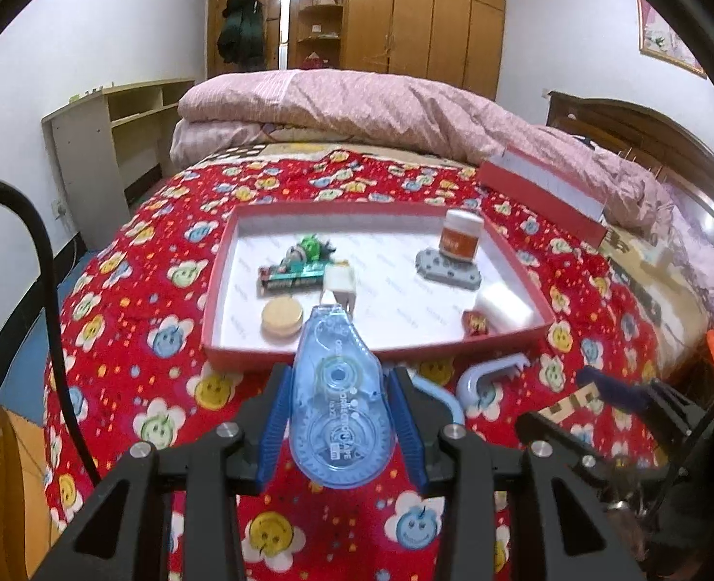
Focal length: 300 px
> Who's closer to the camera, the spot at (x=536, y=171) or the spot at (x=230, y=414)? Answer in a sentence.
In the depth comparison of the spot at (x=536, y=171) and the spot at (x=230, y=414), the closer one is the spot at (x=230, y=414).
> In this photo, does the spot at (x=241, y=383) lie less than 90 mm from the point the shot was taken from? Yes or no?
no
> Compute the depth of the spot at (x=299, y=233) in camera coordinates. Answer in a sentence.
The estimated depth of the spot at (x=299, y=233) from the camera is 303 mm.
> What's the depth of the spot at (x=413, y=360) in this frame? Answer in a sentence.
Looking through the camera, the spot at (x=413, y=360) is about 204 mm away.
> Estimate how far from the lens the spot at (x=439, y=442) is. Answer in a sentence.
The picture puts the spot at (x=439, y=442) at a depth of 76 mm.
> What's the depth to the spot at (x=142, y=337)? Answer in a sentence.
The z-distance from the camera to the spot at (x=142, y=337) is 192 mm.
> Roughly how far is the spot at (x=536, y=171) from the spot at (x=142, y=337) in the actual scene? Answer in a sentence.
The real-world distance between the spot at (x=536, y=171) and the spot at (x=142, y=337) is approximately 740 mm.
